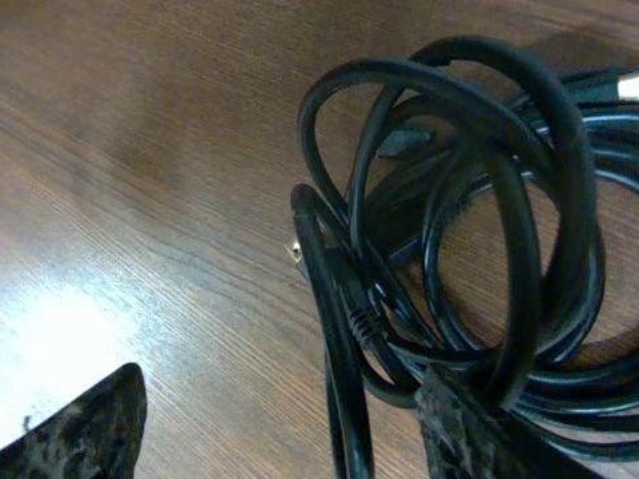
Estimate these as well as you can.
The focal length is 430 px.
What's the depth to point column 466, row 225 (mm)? It's 182 mm away.
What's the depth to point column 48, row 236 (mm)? It's 264 mm away.
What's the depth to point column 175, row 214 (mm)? It's 231 mm away.
